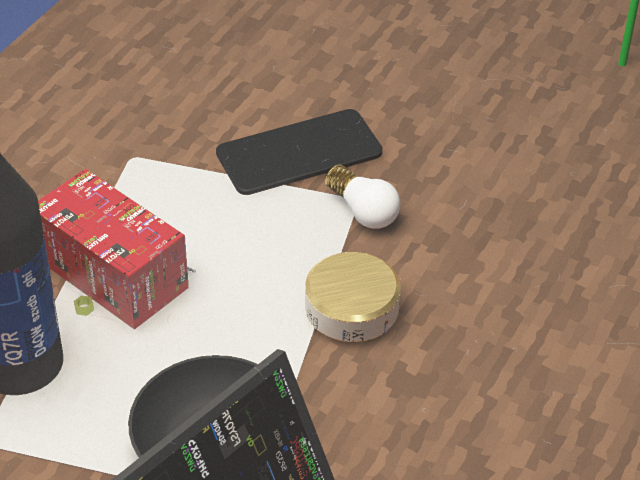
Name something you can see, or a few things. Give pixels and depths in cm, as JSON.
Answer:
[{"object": "nut", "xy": [83, 309], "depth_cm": 135.2}, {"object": "phone", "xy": [298, 151], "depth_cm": 150.4}]

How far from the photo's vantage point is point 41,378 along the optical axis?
1291 mm

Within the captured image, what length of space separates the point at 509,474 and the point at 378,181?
0.321 m

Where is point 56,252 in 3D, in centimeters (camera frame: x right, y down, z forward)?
(-23.8, 1.1, 136.9)

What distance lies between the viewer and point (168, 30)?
165.5cm

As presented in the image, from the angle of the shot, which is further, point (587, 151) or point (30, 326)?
point (587, 151)

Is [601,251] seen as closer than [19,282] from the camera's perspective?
No

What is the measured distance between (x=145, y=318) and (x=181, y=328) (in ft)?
0.110

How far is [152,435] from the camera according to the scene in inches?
49.19

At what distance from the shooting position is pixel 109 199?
53.66 inches

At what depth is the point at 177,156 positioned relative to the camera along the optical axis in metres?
1.512

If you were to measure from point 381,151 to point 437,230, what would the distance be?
0.114 metres

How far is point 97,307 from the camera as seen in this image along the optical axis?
1.365 meters

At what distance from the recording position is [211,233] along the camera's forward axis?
4.703 feet

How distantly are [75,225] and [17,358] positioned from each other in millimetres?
141

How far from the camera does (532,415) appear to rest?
1288 mm

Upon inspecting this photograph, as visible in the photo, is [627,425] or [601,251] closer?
[627,425]

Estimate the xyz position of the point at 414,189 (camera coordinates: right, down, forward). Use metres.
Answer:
(0.093, -0.049, 1.483)
